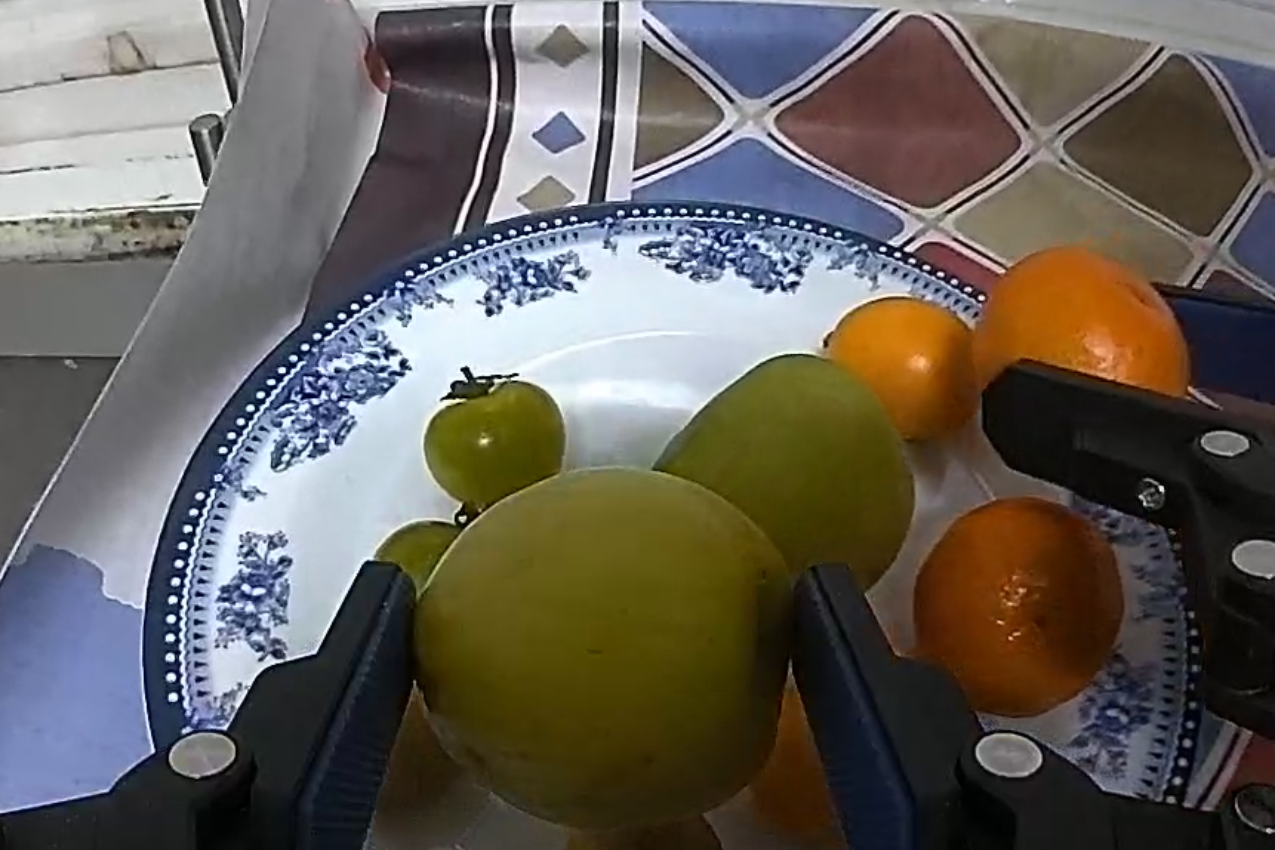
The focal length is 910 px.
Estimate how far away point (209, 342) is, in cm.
19.9
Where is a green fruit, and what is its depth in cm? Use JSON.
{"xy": [600, 649], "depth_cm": 9.5}
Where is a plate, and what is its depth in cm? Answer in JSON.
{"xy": [319, 382], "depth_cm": 20.5}
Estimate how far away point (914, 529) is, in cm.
18.3
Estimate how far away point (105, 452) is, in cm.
17.5
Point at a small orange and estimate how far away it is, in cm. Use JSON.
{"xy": [904, 367], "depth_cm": 19.0}
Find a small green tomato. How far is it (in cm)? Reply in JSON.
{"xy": [492, 439], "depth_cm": 17.9}
